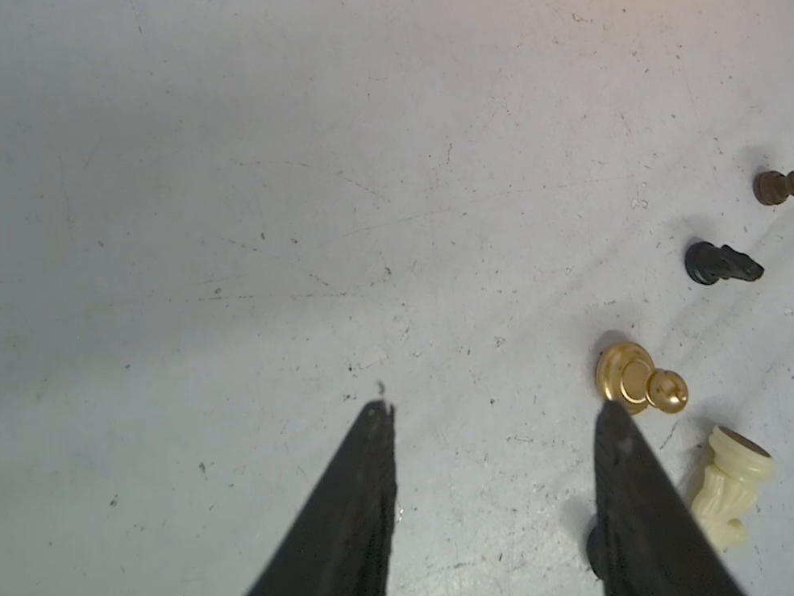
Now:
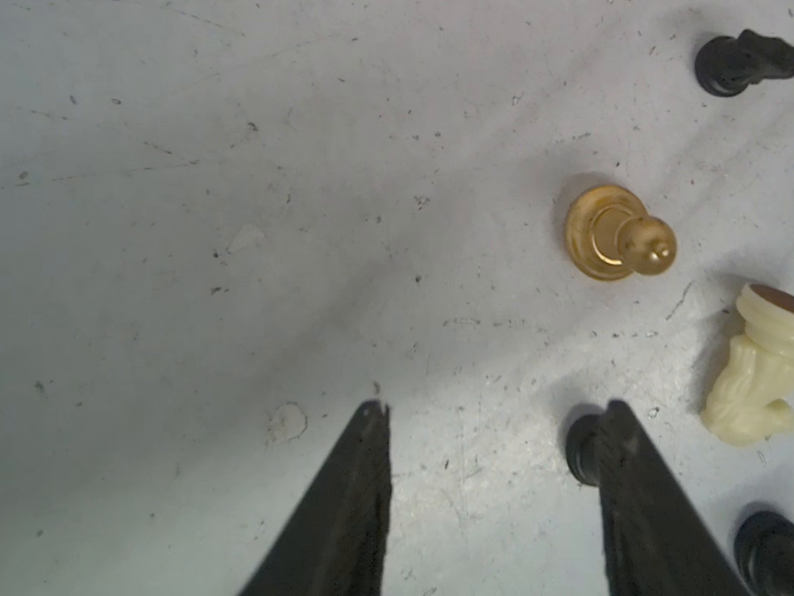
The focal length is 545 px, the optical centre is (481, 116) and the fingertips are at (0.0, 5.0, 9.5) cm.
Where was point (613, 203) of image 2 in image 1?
[634, 356]
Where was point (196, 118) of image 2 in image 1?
[349, 260]
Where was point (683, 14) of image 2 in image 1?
[678, 221]
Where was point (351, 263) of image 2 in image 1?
[446, 384]
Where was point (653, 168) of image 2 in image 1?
[655, 331]
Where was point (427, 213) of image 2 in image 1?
[502, 350]
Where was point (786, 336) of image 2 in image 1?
[745, 467]
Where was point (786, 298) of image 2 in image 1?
[742, 438]
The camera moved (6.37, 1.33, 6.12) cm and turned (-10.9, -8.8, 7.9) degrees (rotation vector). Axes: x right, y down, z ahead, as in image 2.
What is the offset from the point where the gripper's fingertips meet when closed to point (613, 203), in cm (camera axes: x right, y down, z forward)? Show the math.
Match in image 1: (634, 356)
Lens distortion: small
With the camera's turn undone = (634, 356) rotated by (10.9, 8.8, -7.9) degrees = (742, 223)
Parallax in x = 742 − 613 = 129 px
Pixels from centre = 742 − 481 = 261 px
Depth = (focal length × move right − pixels from centre × move ahead) / parallax = (545 × 6.37 − 261 × 6.12) / 129 = (3471.65 − 1597.32) / 129 = 1874.33 / 129 = 14.5 cm
Right of the camera ≈ 3.5 cm
Down from the camera ≈ 2.1 cm
From the fingertips = (right, down, depth) − fingertips = (3.5, 2.1, 14.5) − (0.0, 5.0, 9.5) = (3.5, -2.9, 5.0) cm
Would the fingertips close on that exact spot? no
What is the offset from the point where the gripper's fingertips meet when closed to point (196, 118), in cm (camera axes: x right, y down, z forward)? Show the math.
Match in image 1: (349, 260)
Lens distortion: small
With the camera's turn undone = (349, 260) rotated by (10.9, 8.8, -7.9) degrees = (451, 161)
Parallax in x = 451 − 196 = 255 px
Pixels from centre = 451 − 481 = -30 px
Depth = (focal length × move right − pixels from centre × move ahead) / parallax = (545 × 6.37 − (-30) × 6.12) / 255 = (3471.65 − (-183.6)) / 255 = 3655.25 / 255 = 14.3 cm
Right of the camera = (x − centre x) × depth / focal length = (196 − 481) × 14.3 / 545 = -7.5 cm
Down from the camera = (y − centre y) × depth / focal length = (118 − 116) × 14.3 / 545 = 0.1 cm
From the fingertips = (right, down, depth) − fingertips = (-7.5, 0.1, 14.3) − (0.0, 5.0, 9.5) = (-7.5, -4.9, 4.8) cm
Would the fingertips close on that exact spot? no
